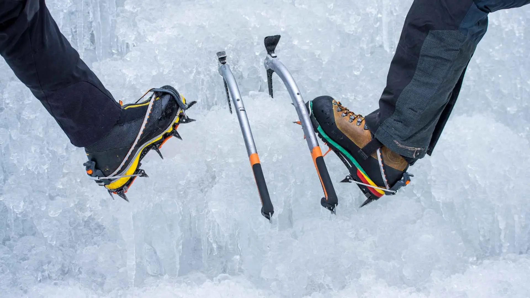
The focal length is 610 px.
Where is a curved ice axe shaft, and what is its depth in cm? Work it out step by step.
Position in the image: (303, 117)
Edges: (266, 36), (333, 211)
Apparent span = sqrt((333 - 266)^2 + (211 - 36)^2) = 187 px
True span: about 47.5 cm
Distance from the camera = focal length * true span / apparent span = 610 * 47.5 / 187 = 154.9 cm
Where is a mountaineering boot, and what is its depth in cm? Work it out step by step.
Position in the image: (135, 139)
Edges: (96, 181), (177, 92)
Apparent span = sqrt((177 - 96)^2 + (181 - 92)^2) = 120 px
True span: about 29.9 cm
Distance from the camera = focal length * true span / apparent span = 610 * 29.9 / 120 = 152.0 cm
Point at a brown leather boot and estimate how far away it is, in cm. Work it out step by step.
Position in the image: (358, 149)
Edges: (313, 99), (396, 190)
Apparent span = sqrt((396 - 313)^2 + (190 - 99)^2) = 123 px
True span: about 30.9 cm
Distance from the camera = focal length * true span / apparent span = 610 * 30.9 / 123 = 153.2 cm
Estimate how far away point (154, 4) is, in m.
1.925
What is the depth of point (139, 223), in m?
1.663
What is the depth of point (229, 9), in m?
1.929
